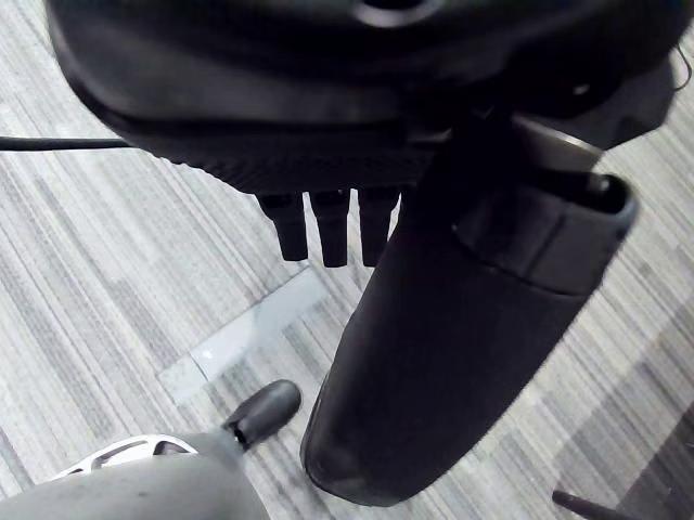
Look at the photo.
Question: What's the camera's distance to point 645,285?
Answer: around 0.765 meters

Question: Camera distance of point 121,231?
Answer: around 0.587 meters

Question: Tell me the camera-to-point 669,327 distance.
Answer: around 0.749 meters

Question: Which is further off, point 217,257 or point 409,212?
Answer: point 217,257

